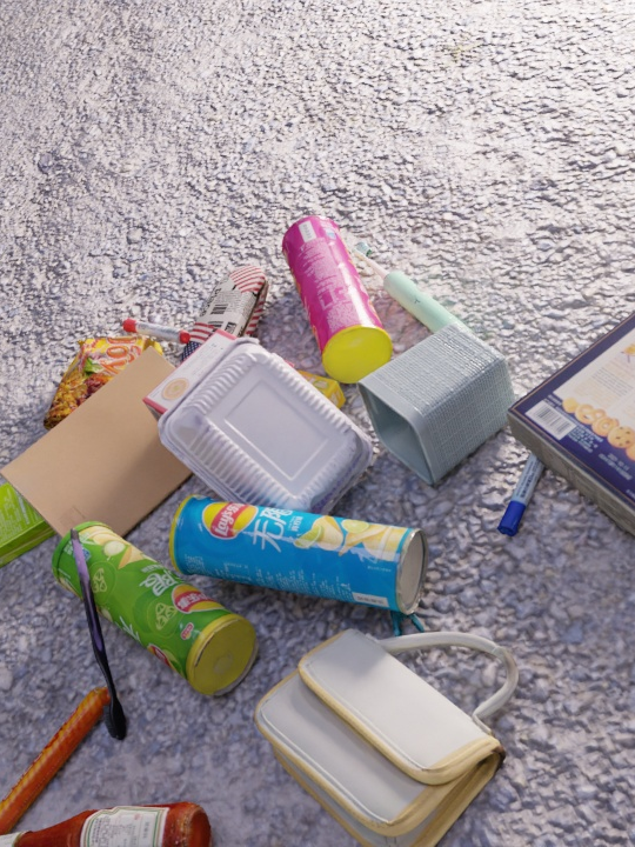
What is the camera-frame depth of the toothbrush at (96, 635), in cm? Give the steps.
Edge pixels: (70, 533), (121, 741)
Real size parallel to the image plane: about 18.6 cm
Size in the image = sqrt((121 - 70)^2 + (741 - 533)^2) = 214 px
Focal length: about 1080 px
Depth = focal length * real size / size in the image = 1080 * 18.6 / 214 = 93.9 cm
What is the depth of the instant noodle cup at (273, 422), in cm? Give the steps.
Edge pixels: (179, 366), (334, 506)
Real size parallel to the image plane: about 18.9 cm
Size in the image = sqrt((334 - 179)^2 + (506 - 366)^2) = 209 px
Depth = focal length * real size / size in the image = 1080 * 18.9 / 209 = 97.7 cm
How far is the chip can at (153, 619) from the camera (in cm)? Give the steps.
Edge pixels: (57, 543), (248, 672)
Real size parallel to the image plane: about 20.4 cm
Size in the image = sqrt((248 - 57)^2 + (672 - 543)^2) = 230 px
Depth = focal length * real size / size in the image = 1080 * 20.4 / 230 = 95.8 cm
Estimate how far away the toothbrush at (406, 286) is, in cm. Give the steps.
Edge pixels: (356, 241), (468, 333)
Real size parallel to the image plane: about 15.2 cm
Size in the image = sqrt((468 - 356)^2 + (333 - 241)^2) = 145 px
Depth = focal length * real size / size in the image = 1080 * 15.2 / 145 = 113.2 cm
